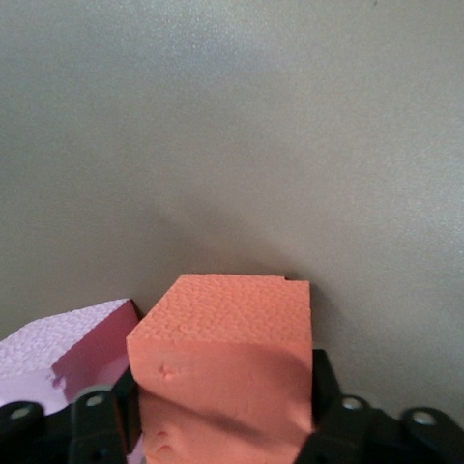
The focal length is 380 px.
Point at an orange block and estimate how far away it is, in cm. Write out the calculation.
Position in the image: (220, 352)
Opposite edges: (131, 369), (311, 369)
Span in the image = 311 − 131 = 180 px
Actual span ≈ 5.9 cm
Distance = focal length × actual span ÷ span in the image = 380 × 5.9 ÷ 180 = 12.5 cm
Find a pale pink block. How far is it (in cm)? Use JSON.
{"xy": [59, 355], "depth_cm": 13.6}
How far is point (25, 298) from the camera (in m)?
0.192
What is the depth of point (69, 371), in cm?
13.5
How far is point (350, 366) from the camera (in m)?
0.176
